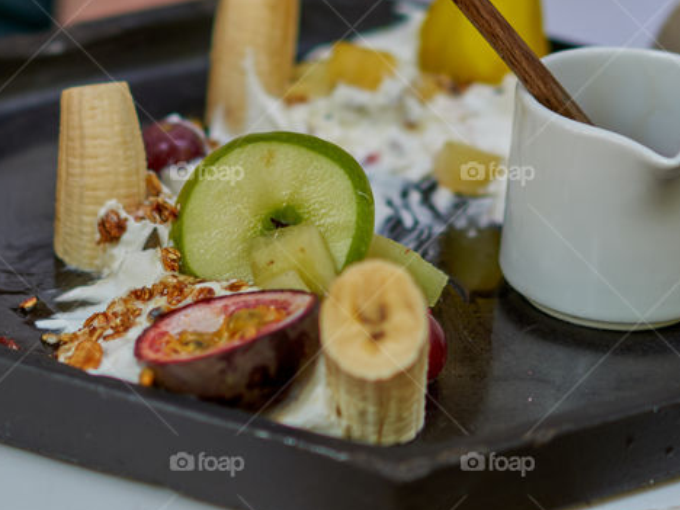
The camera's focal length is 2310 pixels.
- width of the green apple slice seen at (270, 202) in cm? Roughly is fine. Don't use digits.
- Six centimetres
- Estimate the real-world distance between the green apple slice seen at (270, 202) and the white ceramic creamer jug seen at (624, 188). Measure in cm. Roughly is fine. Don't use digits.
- Ten centimetres
